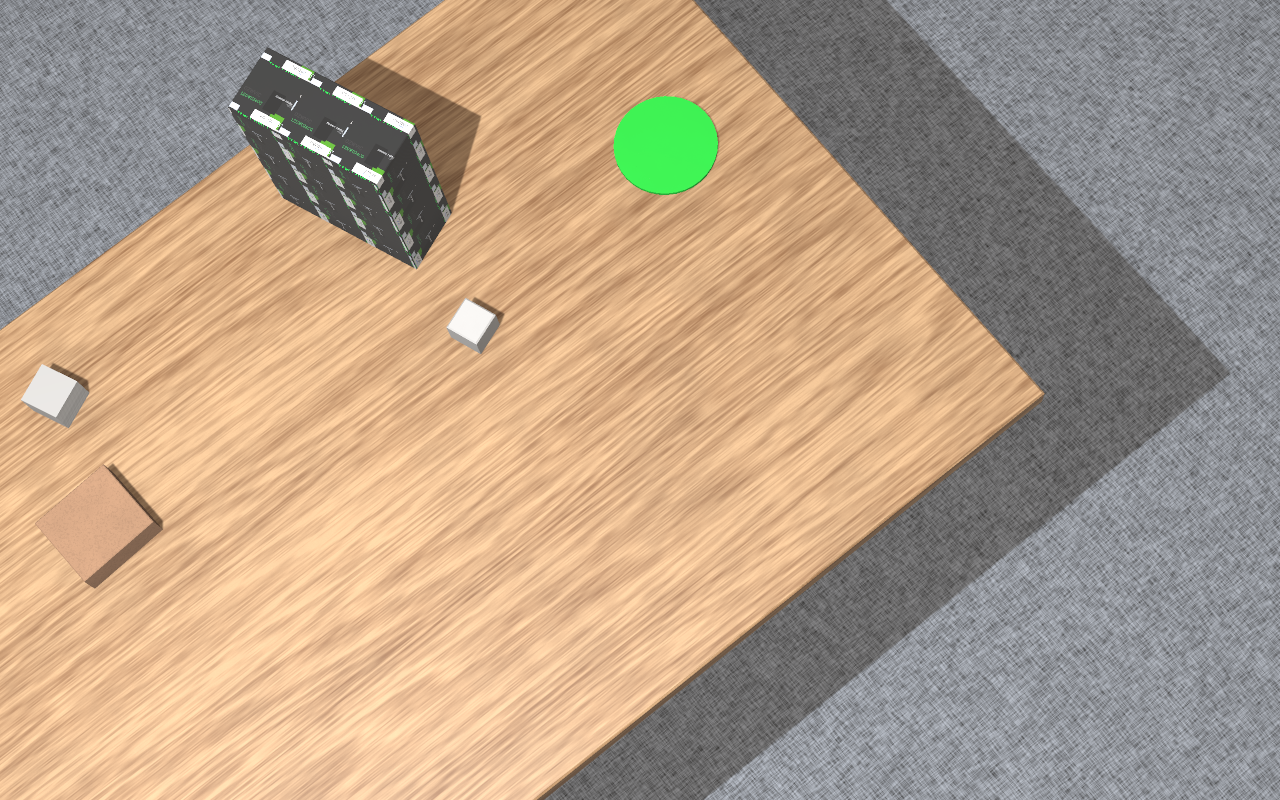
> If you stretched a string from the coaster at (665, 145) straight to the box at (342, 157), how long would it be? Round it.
0.3 m.
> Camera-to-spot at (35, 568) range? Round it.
2.0 m.
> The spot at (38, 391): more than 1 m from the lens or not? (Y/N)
Y.
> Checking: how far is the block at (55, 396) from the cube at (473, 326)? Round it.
0.4 m.
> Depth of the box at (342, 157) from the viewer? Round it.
1.9 m.
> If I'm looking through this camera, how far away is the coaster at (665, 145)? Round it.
2.1 m.
